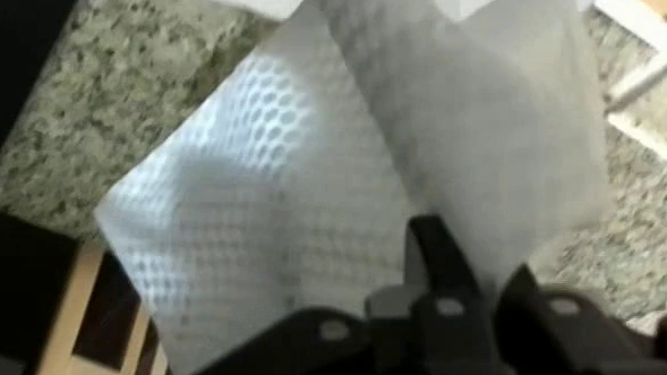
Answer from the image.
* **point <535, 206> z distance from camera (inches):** 6.0
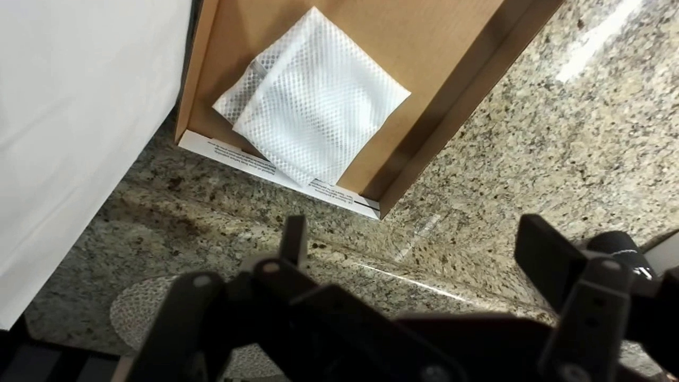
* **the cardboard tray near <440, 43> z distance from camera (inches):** 18.5
